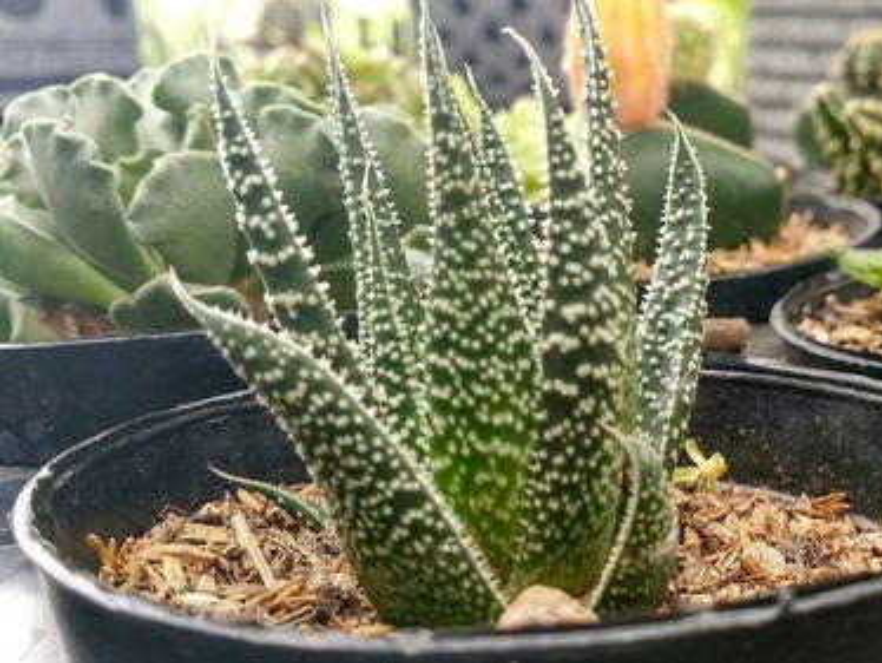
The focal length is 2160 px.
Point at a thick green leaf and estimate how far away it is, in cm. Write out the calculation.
Position in the image: (571, 378)
Edge pixels: (515, 34), (576, 595)
Apparent size = sqrt((576 - 515)^2 + (595 - 34)^2) = 564 px
Physical size ≈ 6.9 cm
Distance from the camera = focal length * physical size / apparent size = 2160 * 6.9 / 564 = 26.4 cm
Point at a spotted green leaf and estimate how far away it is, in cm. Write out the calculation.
Position in the image: (472, 333)
Edge pixels: (425, 3), (501, 565)
Apparent size = sqrt((501 - 425)^2 + (565 - 3)^2) = 567 px
Physical size ≈ 7.1 cm
Distance from the camera = focal length * physical size / apparent size = 2160 * 7.1 / 567 = 27.0 cm
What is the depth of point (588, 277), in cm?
26.1
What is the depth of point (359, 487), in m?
0.260
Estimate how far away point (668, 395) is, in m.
0.298
